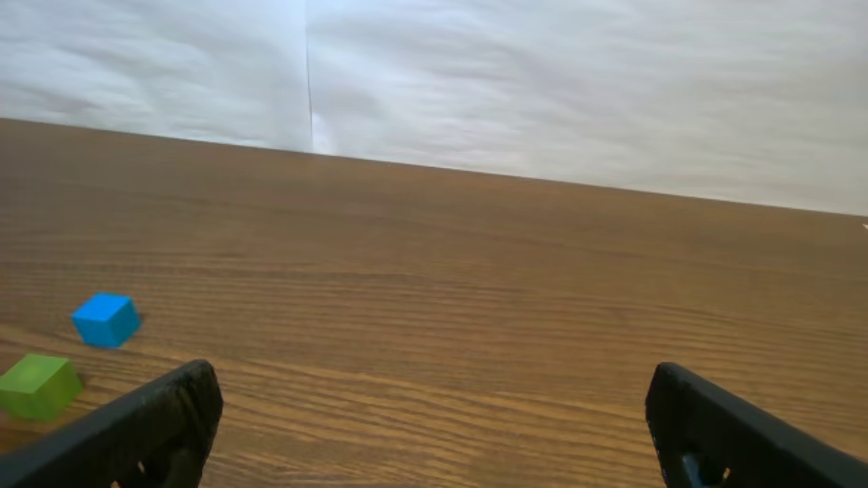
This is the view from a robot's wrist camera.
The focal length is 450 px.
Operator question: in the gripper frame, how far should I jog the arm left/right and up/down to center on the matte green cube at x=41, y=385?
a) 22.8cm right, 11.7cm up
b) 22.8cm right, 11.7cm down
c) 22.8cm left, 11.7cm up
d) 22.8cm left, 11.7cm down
d)
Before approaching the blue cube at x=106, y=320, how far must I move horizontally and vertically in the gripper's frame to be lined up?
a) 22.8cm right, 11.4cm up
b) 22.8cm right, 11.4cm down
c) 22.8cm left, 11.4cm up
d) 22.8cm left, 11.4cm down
d)
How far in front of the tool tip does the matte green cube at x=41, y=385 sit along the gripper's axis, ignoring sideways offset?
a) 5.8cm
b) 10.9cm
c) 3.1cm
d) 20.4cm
b)
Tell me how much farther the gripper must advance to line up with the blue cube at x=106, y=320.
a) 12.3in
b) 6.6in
b)
